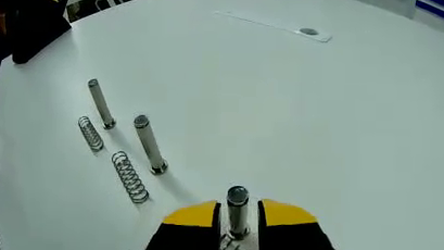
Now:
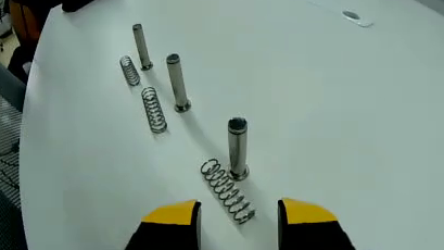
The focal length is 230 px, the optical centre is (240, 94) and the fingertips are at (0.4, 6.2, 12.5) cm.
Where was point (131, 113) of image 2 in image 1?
[104, 182]
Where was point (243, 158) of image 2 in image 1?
[244, 220]
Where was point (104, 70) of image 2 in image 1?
[65, 131]
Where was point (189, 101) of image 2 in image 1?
[165, 161]
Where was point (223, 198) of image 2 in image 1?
out of view
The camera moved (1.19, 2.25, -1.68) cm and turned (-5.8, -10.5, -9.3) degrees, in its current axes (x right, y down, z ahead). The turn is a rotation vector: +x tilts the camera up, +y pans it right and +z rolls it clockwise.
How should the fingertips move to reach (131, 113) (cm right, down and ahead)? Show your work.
Same point in image 1: (104, 182)
Lens distortion: too large to triangulate
Depth ≈ 21.1 cm
Right of the camera ≈ -10.9 cm
Down from the camera ≈ 2.0 cm
Offset = (right, down, depth) - fingertips = (-10.9, 2.0, 21.1) - (0.4, 6.2, 12.5) = (-11.3, -4.2, 8.6) cm
Would the fingertips close on that exact spot? no
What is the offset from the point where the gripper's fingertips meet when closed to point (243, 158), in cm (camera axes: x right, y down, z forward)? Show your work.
Same point in image 1: (244, 220)
Lens distortion: too large to triangulate
Depth ≈ 14.8 cm
Right of the camera = (x - centre x) * depth / focal length = (243 - 240) * 14.8 / 230 = 0.2 cm
Down from the camera = (y - centre y) * depth / focal length = (158 - 94) * 14.8 / 230 = 4.1 cm
Offset = (right, down, depth) - fingertips = (0.2, 4.1, 14.8) - (0.4, 6.2, 12.5) = (-0.2, -2.1, 2.3) cm
Would the fingertips close on that exact spot? no
